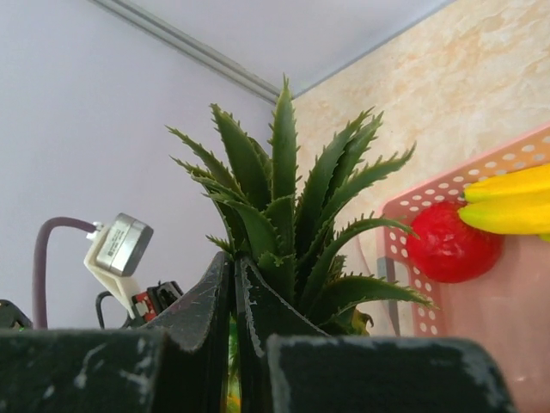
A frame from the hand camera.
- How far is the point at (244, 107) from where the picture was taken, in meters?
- Approximately 0.888 meters.
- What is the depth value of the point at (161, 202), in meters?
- The depth is 0.752 meters.
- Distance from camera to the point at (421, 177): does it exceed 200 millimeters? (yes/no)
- Yes.
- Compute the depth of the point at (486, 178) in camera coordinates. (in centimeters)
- About 35.6 centimeters from the camera.
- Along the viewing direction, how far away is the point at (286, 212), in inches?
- Its depth is about 4.9 inches.
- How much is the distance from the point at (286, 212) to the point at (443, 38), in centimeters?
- 54.4 centimeters
